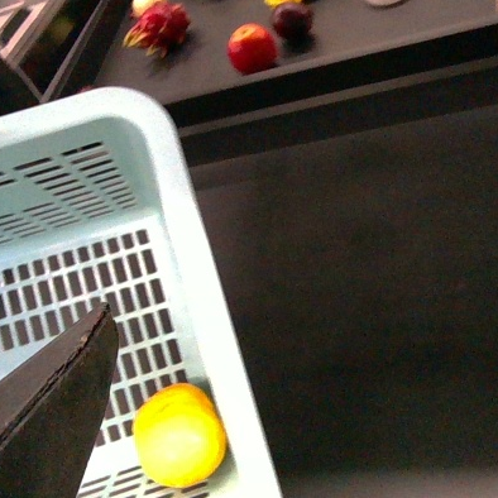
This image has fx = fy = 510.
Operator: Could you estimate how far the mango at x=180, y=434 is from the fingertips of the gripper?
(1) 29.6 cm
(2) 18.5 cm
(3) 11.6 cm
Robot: (1) 29.6 cm
